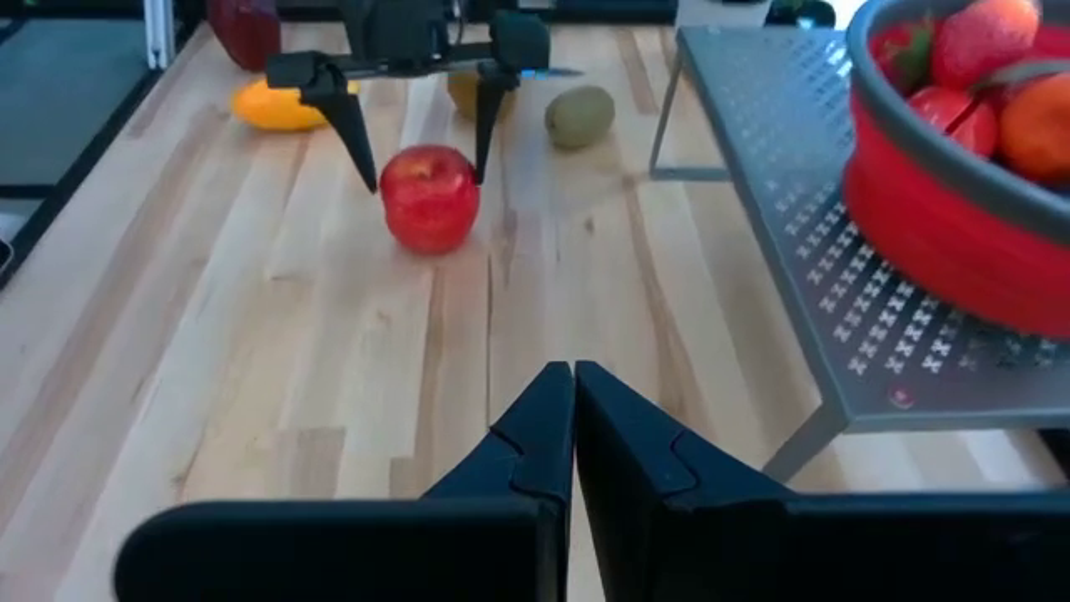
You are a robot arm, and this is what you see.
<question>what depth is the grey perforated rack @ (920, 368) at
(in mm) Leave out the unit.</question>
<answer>219</answer>
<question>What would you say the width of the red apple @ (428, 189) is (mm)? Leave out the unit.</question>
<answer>68</answer>
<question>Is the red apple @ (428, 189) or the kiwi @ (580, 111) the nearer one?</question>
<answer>red apple</answer>
